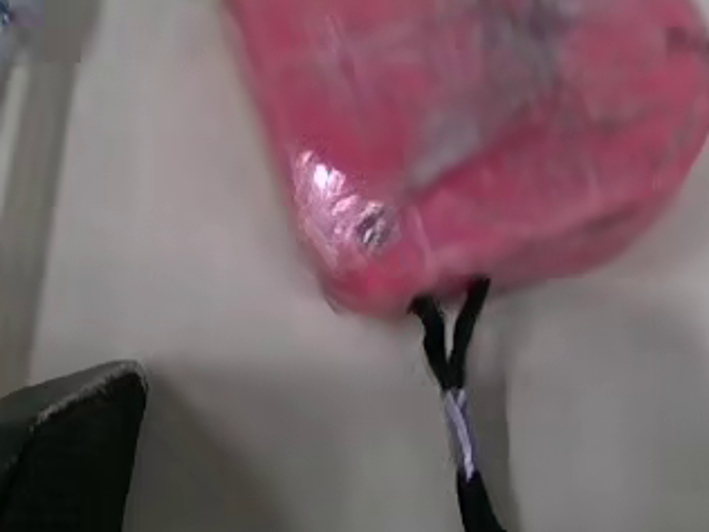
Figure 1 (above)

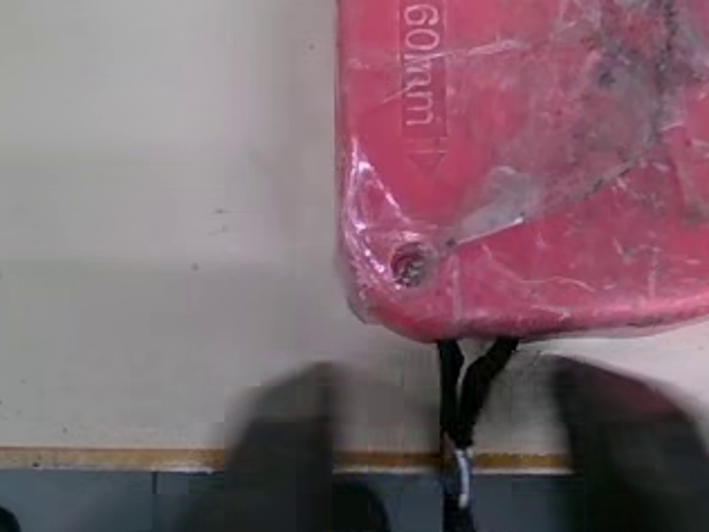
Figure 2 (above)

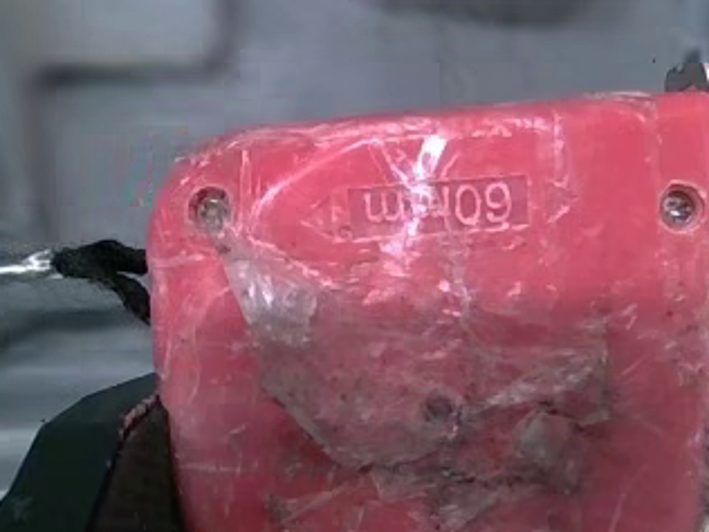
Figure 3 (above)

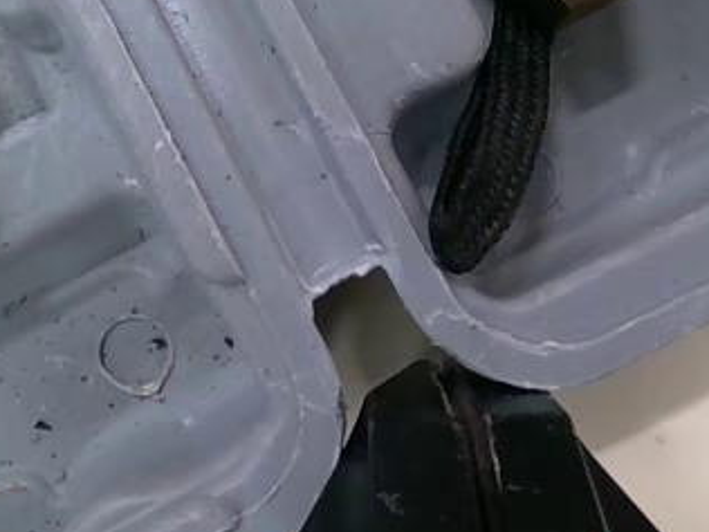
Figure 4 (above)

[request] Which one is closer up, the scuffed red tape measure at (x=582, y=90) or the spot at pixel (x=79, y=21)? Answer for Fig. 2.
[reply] the scuffed red tape measure at (x=582, y=90)
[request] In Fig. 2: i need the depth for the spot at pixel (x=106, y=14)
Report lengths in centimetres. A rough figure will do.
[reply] It's roughly 12 centimetres from the lens.
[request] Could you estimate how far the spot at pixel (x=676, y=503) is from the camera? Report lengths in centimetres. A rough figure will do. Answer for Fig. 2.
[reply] Roughly 7 centimetres from the viewpoint.
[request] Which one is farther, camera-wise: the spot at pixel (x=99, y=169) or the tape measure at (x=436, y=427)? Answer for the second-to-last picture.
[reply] The spot at pixel (x=99, y=169) is further away.
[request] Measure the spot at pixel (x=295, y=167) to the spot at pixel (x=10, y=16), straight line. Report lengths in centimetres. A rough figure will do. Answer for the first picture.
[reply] roughly 5 centimetres
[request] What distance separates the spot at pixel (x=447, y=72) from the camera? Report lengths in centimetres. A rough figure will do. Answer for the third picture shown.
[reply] Estimated at 11 centimetres.
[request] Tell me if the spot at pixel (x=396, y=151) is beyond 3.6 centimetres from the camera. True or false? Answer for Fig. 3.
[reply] True
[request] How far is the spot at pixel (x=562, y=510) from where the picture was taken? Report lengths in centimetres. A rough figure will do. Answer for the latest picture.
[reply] The spot at pixel (x=562, y=510) sits about 7 centimetres away.
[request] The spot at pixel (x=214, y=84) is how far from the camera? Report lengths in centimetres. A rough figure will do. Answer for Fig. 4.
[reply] It's about 8 centimetres away.
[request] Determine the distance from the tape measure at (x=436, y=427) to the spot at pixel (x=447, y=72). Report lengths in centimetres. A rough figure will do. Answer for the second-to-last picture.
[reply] ~5 centimetres
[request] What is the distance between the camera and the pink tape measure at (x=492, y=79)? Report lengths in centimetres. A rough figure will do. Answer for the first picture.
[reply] 11 centimetres from the camera.
